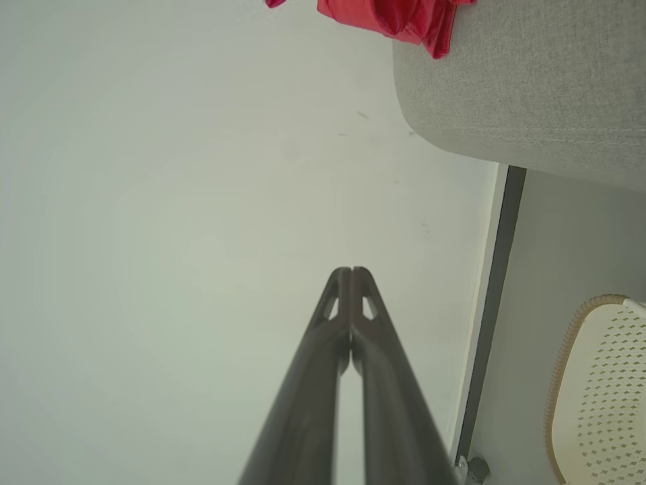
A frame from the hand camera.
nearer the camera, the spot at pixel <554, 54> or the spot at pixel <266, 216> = spot at pixel <554, 54>
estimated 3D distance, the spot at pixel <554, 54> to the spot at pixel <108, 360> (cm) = 91.3
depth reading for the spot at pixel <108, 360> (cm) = 75.9
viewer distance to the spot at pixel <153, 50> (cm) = 55.3
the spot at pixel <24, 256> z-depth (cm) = 66.3
